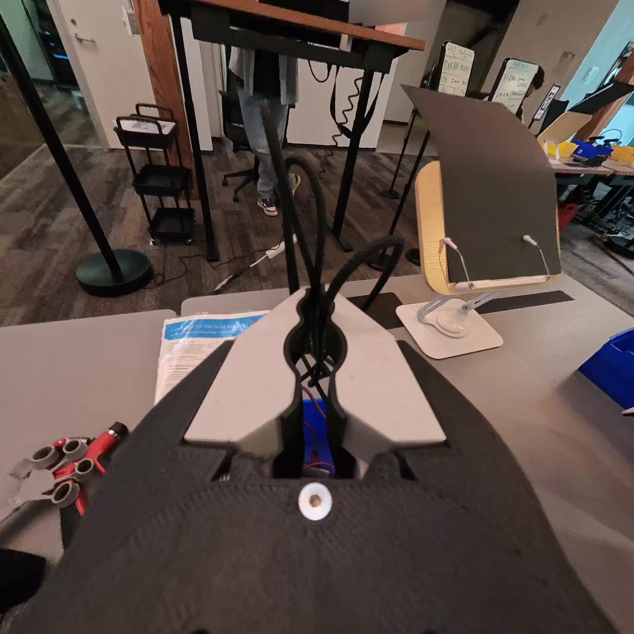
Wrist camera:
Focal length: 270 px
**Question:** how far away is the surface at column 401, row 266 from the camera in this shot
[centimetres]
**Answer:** 213 centimetres

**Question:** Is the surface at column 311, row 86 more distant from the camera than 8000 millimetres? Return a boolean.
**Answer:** False

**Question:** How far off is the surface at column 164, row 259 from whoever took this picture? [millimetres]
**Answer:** 1798 millimetres

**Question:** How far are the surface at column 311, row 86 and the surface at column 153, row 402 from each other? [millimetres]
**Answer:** 4589 millimetres

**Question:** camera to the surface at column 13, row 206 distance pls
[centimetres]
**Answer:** 198 centimetres

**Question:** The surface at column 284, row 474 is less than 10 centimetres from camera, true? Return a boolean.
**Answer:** False

